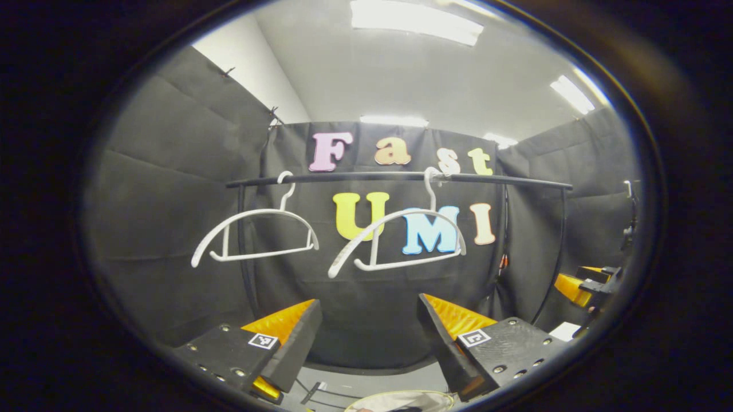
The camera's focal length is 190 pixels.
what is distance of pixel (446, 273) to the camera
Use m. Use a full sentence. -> From the viewpoint of this photo, pixel (446, 273) is 0.79 metres away.
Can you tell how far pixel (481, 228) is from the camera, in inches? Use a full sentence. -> From where the picture was taken, pixel (481, 228) is about 32 inches away.
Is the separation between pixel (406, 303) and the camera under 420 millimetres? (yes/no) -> No
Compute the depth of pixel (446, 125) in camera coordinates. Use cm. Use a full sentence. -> Pixel (446, 125) appears at a camera distance of 210 centimetres.
